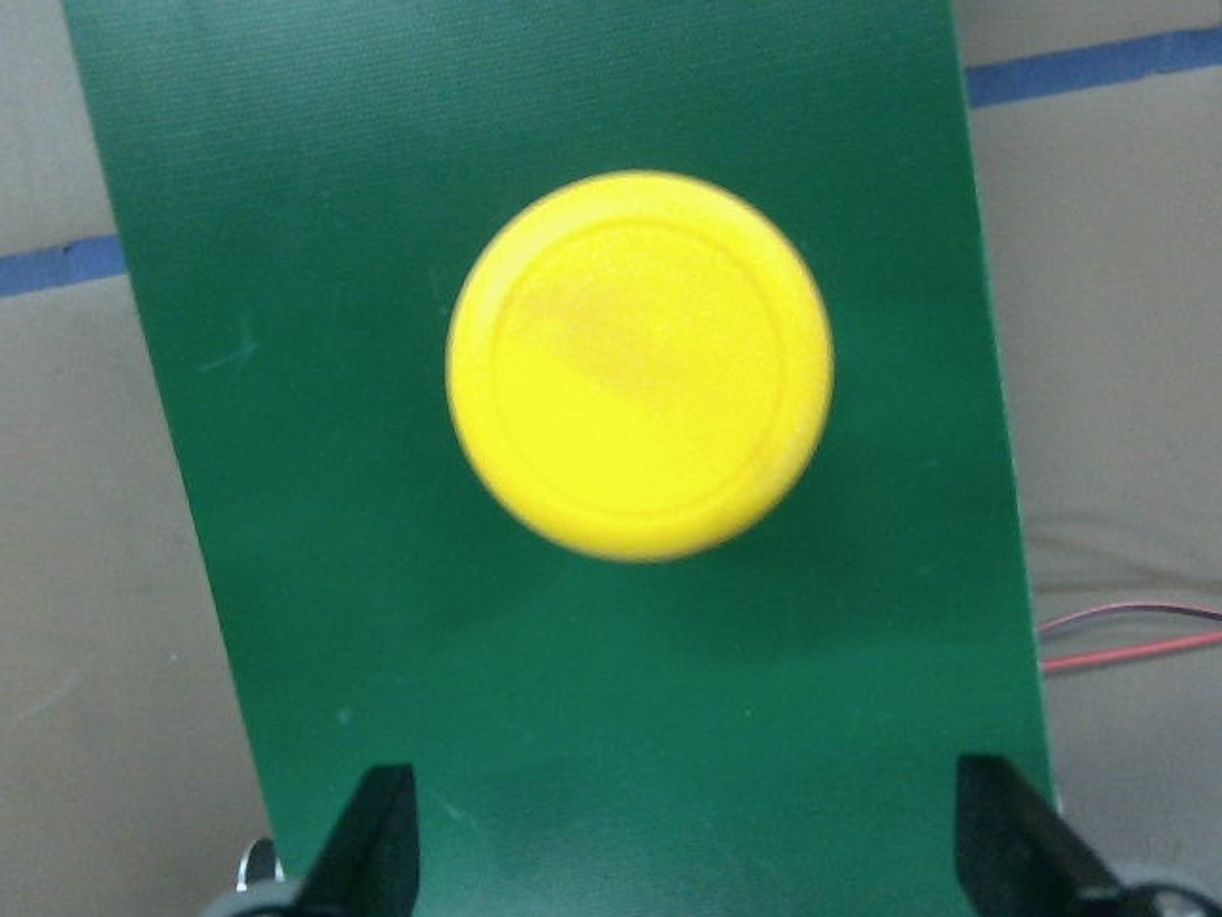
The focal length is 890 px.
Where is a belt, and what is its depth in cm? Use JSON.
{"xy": [688, 858], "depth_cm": 17.3}
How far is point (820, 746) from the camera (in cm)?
16.9
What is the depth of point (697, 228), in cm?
12.1
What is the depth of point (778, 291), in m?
0.122
